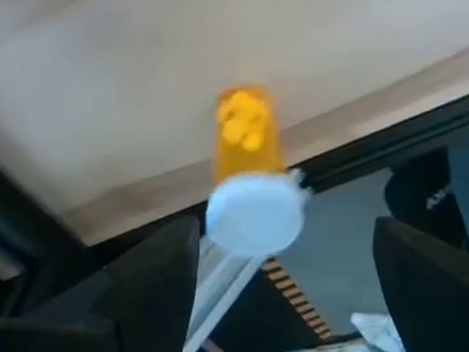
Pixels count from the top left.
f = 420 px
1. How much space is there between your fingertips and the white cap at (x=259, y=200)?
approx 0.7 in
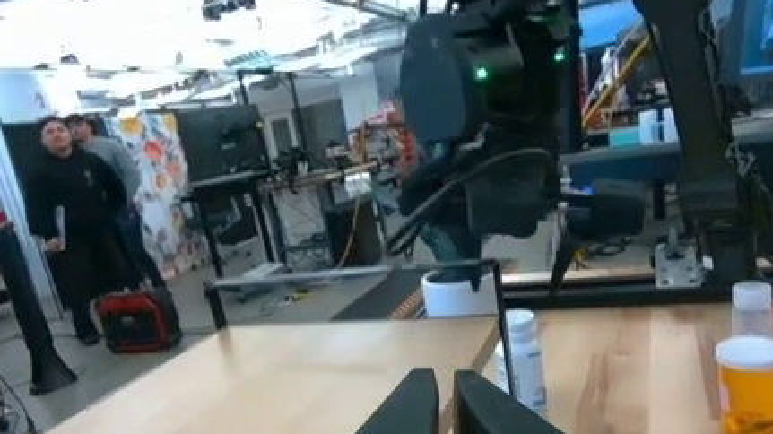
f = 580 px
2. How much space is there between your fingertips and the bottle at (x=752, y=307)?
approx 17.0 in
